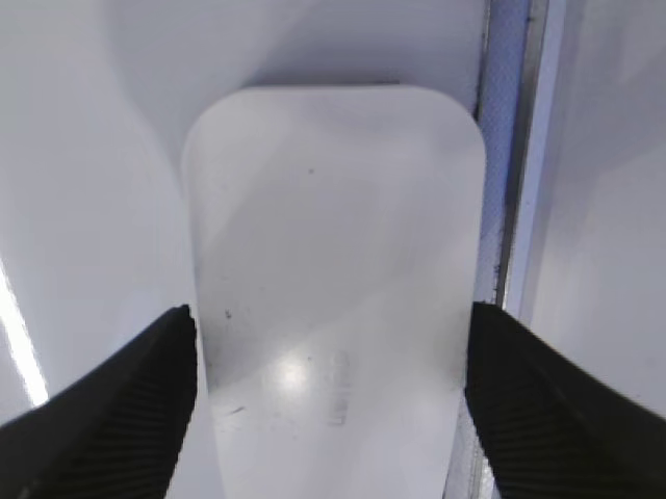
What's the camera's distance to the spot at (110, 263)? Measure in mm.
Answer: It's about 151mm away.
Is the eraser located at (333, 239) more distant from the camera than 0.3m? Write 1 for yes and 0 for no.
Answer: 0
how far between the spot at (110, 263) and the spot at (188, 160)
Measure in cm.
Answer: 6.4cm or so.
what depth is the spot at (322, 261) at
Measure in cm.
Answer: Around 11.2cm.
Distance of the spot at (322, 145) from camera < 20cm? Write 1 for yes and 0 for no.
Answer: 1
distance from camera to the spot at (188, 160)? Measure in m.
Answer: 0.105m, roughly.
